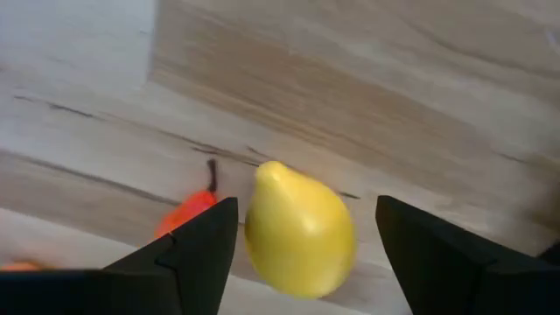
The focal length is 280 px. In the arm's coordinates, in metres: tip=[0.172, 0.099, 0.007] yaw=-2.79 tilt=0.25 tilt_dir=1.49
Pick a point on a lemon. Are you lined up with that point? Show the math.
Lemon: at (300, 231)
Going straight down, the gripper lands at: (313, 205)
Error right in the image ≈ -0.004 m
Error up in the image ≈ -0.005 m
Image right, in the arm's axes = (cos(yaw), sin(yaw)) = (cos(-2.79), sin(-2.79)) = (-0.939, -0.344)
Image up, in the arm's axes = (-sin(yaw), cos(yaw)) = (0.344, -0.939)
Move = error right × image right + error up × image up = -0.004 × (-0.939, -0.344) + (-0.005) × (0.344, -0.939) = (0.002, 0.006) m
New position = tip + move = (0.172, 0.099) + (0.002, 0.006) = (0.174, 0.105) m
Distance to move = √(0.002² + 0.006²) = 0.006 m
Lined up (within 0.02 m)? 0.006 < 0.02, so yes
